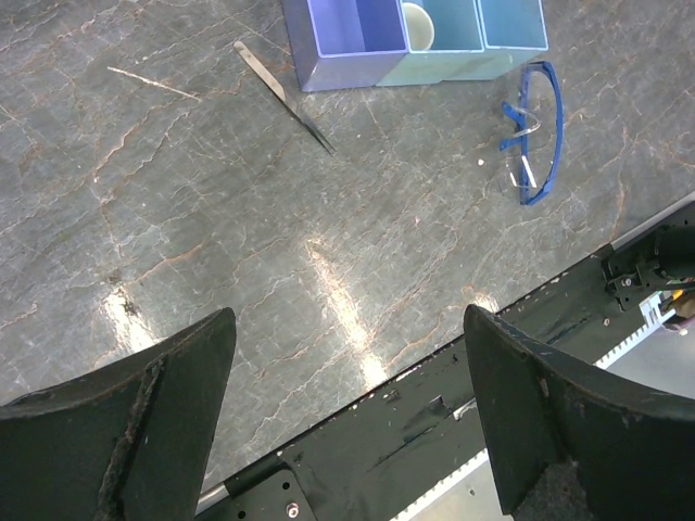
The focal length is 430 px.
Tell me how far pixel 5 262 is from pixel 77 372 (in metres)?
0.093

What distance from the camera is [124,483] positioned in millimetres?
77

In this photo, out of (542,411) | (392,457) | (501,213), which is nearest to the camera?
(542,411)

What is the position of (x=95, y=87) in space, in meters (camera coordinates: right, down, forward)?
(-0.195, -0.132, 0.317)

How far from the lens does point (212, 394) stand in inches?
4.85

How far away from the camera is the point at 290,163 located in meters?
0.369

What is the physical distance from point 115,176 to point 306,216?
0.152 m

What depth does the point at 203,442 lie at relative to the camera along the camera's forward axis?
0.382 ft

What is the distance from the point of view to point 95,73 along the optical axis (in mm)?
317

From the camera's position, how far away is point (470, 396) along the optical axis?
42.6cm

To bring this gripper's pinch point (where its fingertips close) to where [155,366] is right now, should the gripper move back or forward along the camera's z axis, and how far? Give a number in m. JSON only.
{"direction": "back", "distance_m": 0.058}

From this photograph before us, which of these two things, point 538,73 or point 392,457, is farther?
point 538,73

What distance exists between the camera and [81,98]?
1.031 ft

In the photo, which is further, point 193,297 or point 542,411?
point 193,297

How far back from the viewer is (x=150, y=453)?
0.284 ft

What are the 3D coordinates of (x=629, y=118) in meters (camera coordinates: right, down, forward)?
(0.342, -0.178, 0.520)

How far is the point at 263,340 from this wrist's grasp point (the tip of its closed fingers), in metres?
0.227

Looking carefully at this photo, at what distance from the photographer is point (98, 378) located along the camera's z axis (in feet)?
0.280

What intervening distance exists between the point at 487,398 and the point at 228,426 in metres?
0.282

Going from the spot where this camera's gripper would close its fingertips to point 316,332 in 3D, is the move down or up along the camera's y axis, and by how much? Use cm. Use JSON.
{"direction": "down", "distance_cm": 4.4}

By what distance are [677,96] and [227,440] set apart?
675mm

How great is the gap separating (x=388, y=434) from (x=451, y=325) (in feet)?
0.397

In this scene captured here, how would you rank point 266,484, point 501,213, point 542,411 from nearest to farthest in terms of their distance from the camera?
point 542,411 → point 266,484 → point 501,213

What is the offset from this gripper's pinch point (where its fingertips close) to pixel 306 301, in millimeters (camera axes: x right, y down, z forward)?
(-39, 16, 223)

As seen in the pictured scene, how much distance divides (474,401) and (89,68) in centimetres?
44.3

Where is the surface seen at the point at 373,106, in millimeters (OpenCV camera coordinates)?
(19, -146, 398)

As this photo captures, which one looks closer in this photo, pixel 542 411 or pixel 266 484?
pixel 542 411
